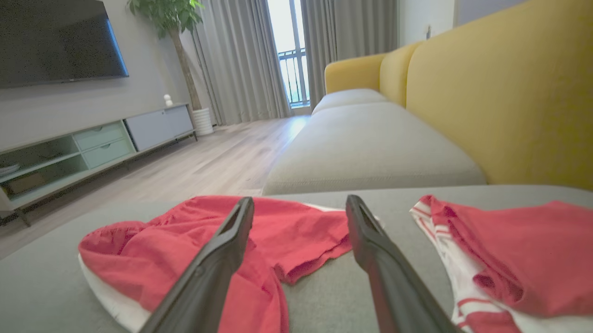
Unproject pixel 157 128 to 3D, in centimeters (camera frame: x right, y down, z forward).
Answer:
(-145.3, -58.6, 236.4)

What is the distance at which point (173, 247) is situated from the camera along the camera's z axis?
0.243 meters

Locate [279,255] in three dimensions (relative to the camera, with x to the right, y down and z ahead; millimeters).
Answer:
(-20, 81, 260)

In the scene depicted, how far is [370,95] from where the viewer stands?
1.758 m

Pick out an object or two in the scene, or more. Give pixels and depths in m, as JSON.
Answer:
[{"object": "wall TV", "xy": [55, 41], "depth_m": 1.714}, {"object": "long low TV cabinet", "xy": [92, 143], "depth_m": 1.765}, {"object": "potted tree", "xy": [171, 19], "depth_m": 2.705}]

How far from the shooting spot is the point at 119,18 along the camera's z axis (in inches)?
91.74

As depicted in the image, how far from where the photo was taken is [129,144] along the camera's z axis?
2075mm

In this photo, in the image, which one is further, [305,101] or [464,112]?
[305,101]

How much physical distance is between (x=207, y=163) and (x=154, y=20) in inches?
82.82

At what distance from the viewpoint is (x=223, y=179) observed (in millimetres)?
1614

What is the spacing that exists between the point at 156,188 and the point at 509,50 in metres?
1.929

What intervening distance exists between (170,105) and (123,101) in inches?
19.91

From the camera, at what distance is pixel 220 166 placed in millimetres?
1882

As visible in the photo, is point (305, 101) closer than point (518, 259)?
No

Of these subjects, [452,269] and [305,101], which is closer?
[452,269]

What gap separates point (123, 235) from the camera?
30.3 centimetres

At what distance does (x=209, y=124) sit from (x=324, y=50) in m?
1.942

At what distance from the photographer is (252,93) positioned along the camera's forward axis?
365.3 centimetres
